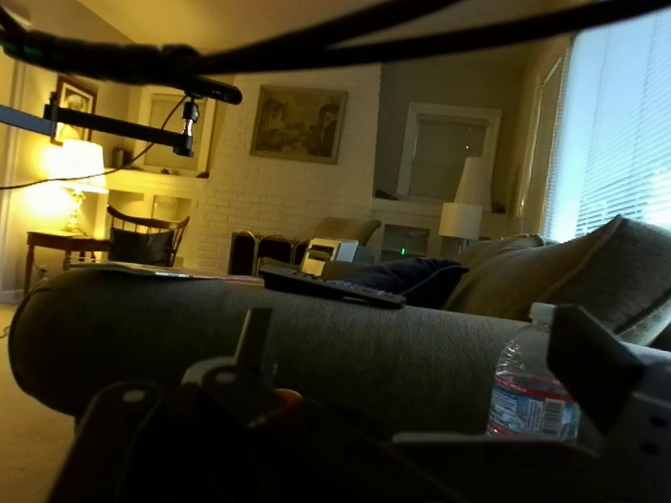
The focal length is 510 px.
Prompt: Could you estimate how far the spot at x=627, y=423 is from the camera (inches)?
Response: 3.6 inches

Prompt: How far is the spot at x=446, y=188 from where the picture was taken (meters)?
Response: 4.124 meters

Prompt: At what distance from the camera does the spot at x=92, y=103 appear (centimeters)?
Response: 402.2 centimeters

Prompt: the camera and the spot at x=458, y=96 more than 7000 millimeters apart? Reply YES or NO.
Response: NO

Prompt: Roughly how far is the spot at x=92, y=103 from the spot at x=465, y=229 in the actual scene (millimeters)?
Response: 3043 millimeters

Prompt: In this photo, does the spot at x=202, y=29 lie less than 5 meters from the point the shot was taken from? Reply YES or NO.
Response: YES

